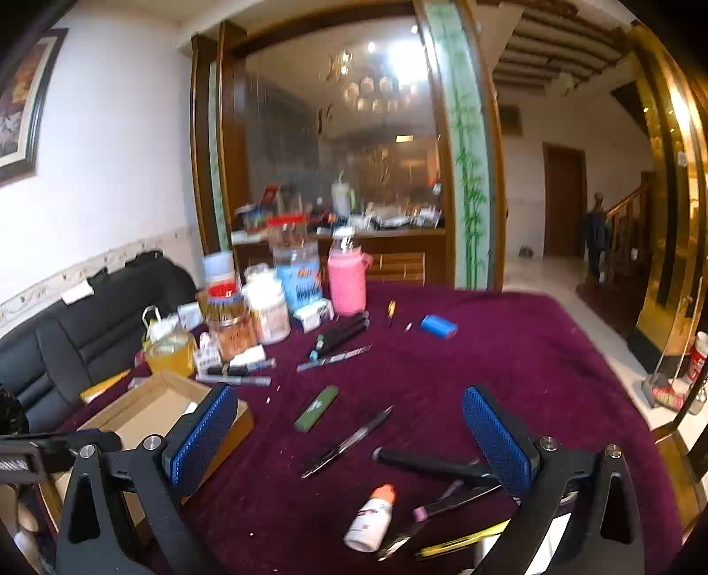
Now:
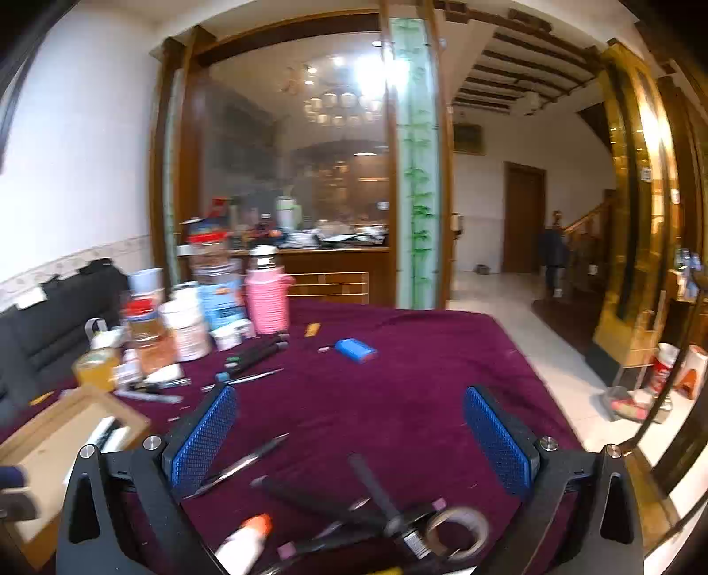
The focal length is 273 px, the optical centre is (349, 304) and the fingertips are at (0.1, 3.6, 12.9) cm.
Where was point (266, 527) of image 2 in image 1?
[392, 495]
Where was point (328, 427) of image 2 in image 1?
[428, 399]
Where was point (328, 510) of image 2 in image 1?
[450, 471]
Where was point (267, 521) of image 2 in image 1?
[392, 490]
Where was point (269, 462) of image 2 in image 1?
[382, 434]
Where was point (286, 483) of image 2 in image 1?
[402, 452]
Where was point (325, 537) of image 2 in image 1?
[448, 498]
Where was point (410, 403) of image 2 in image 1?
[498, 375]
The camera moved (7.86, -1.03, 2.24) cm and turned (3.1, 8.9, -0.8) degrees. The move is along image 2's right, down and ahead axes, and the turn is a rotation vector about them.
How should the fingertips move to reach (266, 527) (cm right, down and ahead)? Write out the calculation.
In image 1: (392, 495)
Lens distortion: too large to triangulate
Estimated depth ≈ 16.6 cm
Right of the camera ≈ -7.1 cm
Down from the camera ≈ 19.0 cm
Offset = (right, down, depth) - fingertips = (-7.1, 19.0, 16.6) - (0.1, 3.6, 12.9) = (-7.2, 15.4, 3.7) cm
Is that point where the fingertips would close? no
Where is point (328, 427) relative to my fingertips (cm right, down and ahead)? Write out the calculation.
In image 1: (428, 399)
Lens distortion: too large to triangulate
Estimated depth ≈ 31.5 cm
Right of the camera ≈ -2.6 cm
Down from the camera ≈ 15.3 cm
Offset = (right, down, depth) - fingertips = (-2.6, 15.3, 31.5) - (0.1, 3.6, 12.9) = (-2.7, 11.7, 18.6) cm
Is that point where the fingertips would close? no
